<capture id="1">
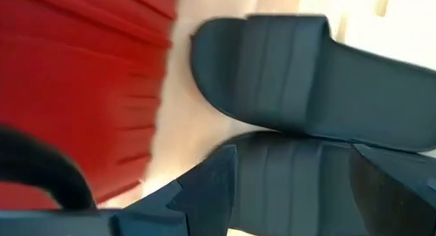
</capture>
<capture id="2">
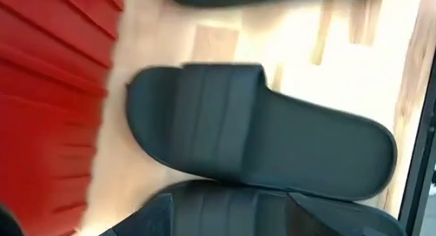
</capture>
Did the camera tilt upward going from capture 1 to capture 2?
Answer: Yes.
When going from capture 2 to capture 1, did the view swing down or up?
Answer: Down.
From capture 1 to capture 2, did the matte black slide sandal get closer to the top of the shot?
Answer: No.
